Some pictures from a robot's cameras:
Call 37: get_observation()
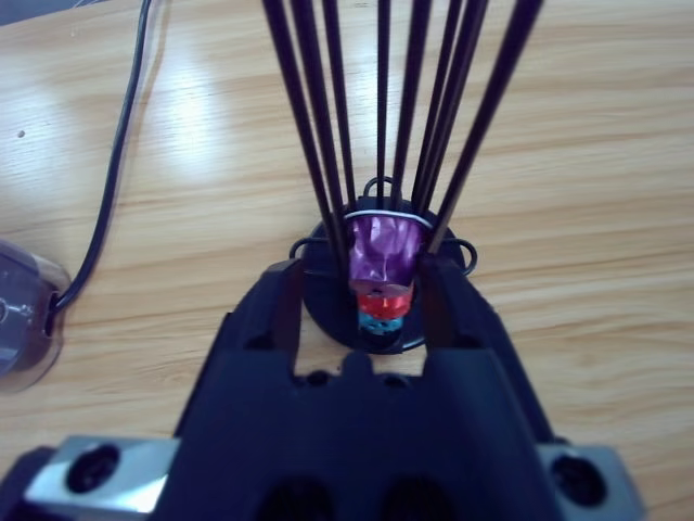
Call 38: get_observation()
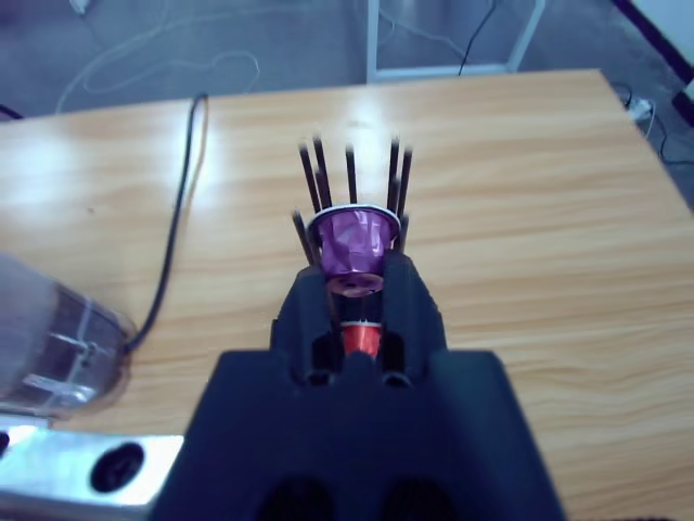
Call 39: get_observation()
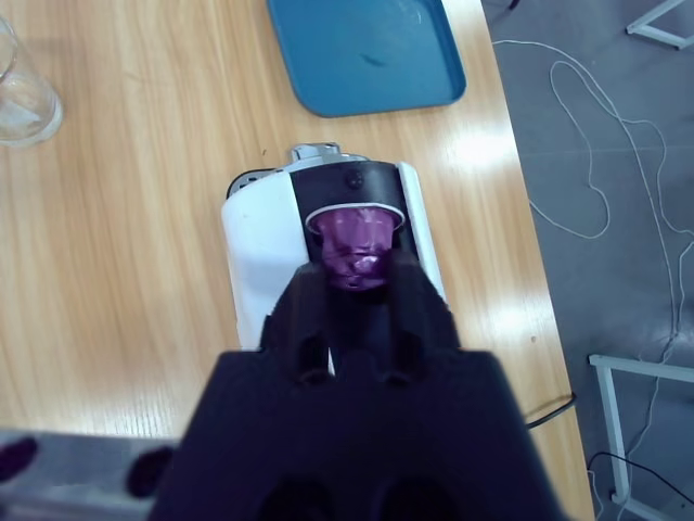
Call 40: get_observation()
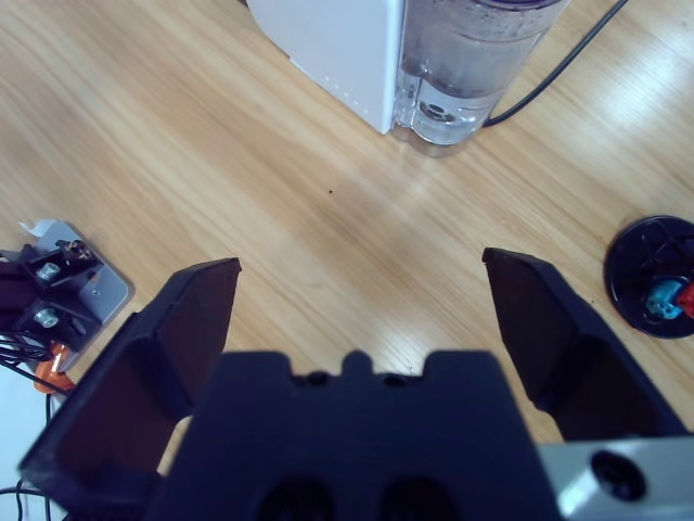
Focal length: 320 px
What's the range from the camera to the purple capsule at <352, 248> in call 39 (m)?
0.108m.

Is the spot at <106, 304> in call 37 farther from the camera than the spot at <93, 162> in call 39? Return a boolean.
False

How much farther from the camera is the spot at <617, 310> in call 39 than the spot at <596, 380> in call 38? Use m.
1.450m.

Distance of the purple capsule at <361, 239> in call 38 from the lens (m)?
0.110m.

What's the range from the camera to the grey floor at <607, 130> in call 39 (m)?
1.839m.

